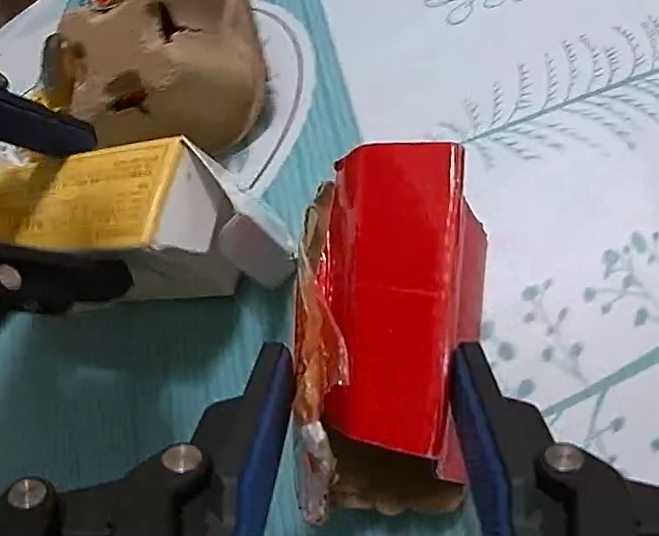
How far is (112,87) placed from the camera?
191 millimetres

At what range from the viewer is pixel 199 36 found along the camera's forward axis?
194 mm

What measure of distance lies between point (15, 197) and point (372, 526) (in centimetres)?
16.8

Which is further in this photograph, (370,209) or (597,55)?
(597,55)

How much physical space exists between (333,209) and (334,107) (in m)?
0.096

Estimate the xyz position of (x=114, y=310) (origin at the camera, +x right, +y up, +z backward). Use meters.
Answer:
(-0.090, -0.019, -0.209)

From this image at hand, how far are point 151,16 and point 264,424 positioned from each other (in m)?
0.167

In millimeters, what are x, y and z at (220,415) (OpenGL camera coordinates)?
(-21, -28, -96)

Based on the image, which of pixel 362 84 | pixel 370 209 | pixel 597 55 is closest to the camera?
pixel 370 209

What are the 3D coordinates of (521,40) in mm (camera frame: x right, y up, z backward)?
(80, 94, -196)

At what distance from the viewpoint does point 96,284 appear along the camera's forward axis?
150 millimetres

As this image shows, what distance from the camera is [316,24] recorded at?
0.807 ft

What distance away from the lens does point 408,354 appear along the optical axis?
4.36 inches

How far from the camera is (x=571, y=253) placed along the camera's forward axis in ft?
0.501

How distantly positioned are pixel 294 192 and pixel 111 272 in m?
0.078

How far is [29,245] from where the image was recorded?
0.529 ft

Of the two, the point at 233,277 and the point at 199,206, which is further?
the point at 233,277

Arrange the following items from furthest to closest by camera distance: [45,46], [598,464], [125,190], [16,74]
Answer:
[16,74]
[45,46]
[125,190]
[598,464]

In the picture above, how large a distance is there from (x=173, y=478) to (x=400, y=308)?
2.38 inches

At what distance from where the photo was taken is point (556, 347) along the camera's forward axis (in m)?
0.143

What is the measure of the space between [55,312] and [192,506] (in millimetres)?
92

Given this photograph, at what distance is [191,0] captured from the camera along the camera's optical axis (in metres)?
0.193

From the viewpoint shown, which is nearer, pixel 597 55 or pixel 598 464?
pixel 598 464
